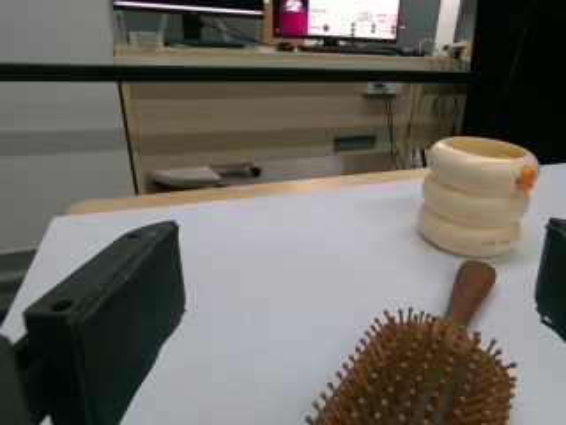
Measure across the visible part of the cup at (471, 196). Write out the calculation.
True span ~ 9.6 cm
Edge pixels: (423, 189), (528, 205)
Span in the image = sqrt((528 - 423)**2 + (205 - 189)**2) = 106 px
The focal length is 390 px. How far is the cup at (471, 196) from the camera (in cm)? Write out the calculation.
Depth = focal length * true span / span in the image = 390 * 9.6 / 106 = 35.3 cm
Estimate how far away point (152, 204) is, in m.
0.515
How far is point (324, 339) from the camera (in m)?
0.265
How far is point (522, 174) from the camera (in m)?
0.333
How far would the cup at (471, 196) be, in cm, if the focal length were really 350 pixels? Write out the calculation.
Depth = focal length * true span / span in the image = 350 * 9.6 / 106 = 31.7 cm
